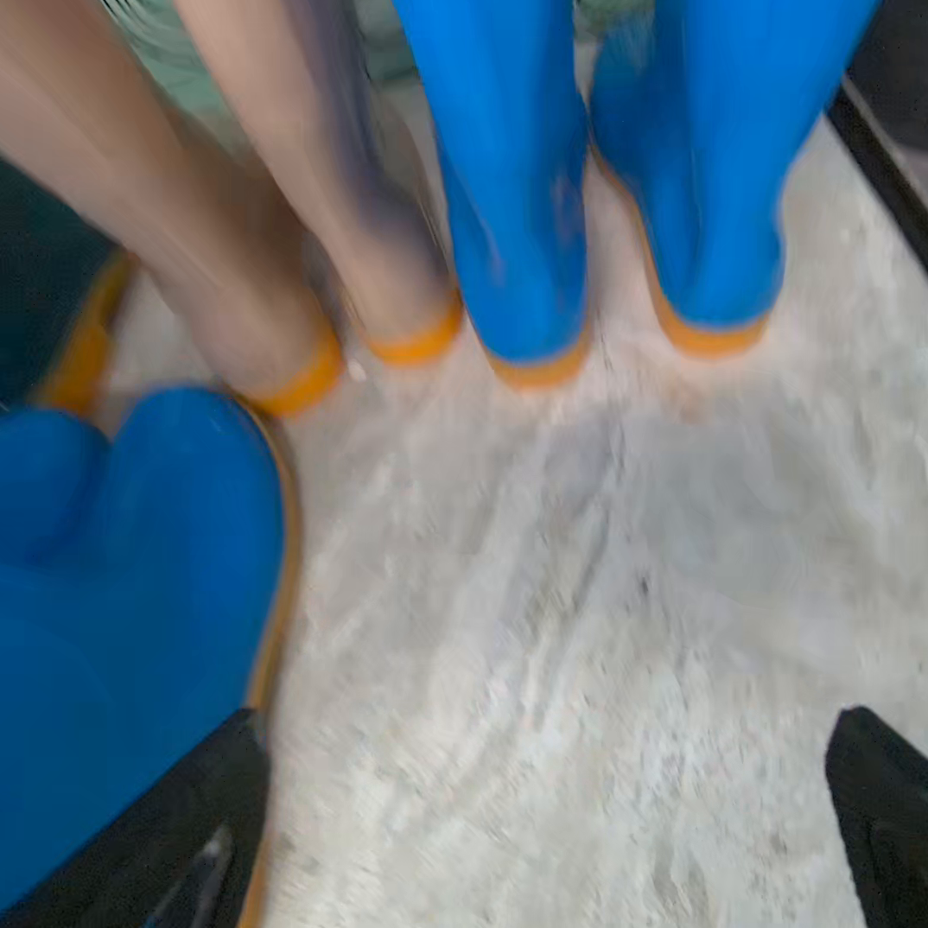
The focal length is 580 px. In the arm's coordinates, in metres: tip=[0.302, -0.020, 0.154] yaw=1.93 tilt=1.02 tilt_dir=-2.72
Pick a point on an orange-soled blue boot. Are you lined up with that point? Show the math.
Orange-soled blue boot: pixel (715, 85)
Where the gripper would land, going straight down: (574, 775)
Gap right in the picture ≈ 0.056 m
Gap up in the picture ≈ 0.183 m
Picture right, in the arm's axes = (cos(yaw), sin(yaw)) = (cos(1.93), sin(1.93)) = (-0.352, 0.936)
Picture up, in the arm's axes = (-sin(yaw), cos(yaw)) = (-0.936, -0.352)
Move = gap right · picture right + gap up · picture up = 0.056 · (-0.352, 0.936) + 0.183 · (-0.936, -0.352) = (-0.191, -0.012) m
Goal = tip + move = (0.302, -0.020) + (-0.191, -0.012) = (0.111, -0.032) m
Distance to move = √((-0.191)² + (-0.012)²) = 0.191 m
Lined up (within 0.02 m)? 0.191 ≥ 0.02, so no
